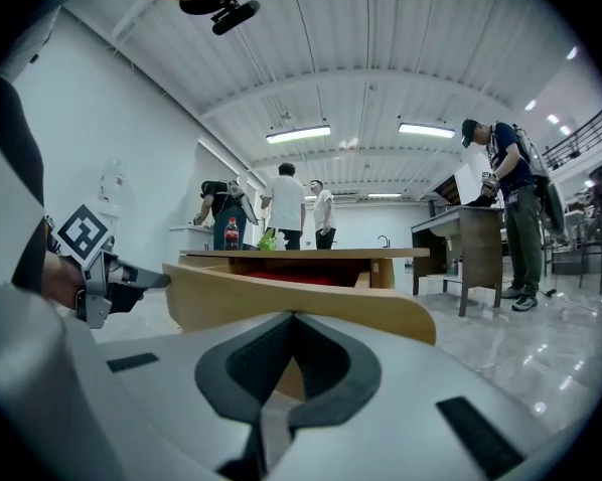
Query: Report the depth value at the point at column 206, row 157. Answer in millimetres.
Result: Somewhere near 2528 mm.
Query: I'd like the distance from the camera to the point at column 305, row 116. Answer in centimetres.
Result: Its depth is about 231 cm.
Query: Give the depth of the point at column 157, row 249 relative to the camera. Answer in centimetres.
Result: About 157 cm.
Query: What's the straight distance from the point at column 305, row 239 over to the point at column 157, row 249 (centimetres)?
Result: Roughly 520 cm.
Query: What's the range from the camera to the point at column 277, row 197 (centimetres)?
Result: It's roughly 160 cm from the lens.
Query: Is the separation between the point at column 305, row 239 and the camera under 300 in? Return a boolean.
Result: True
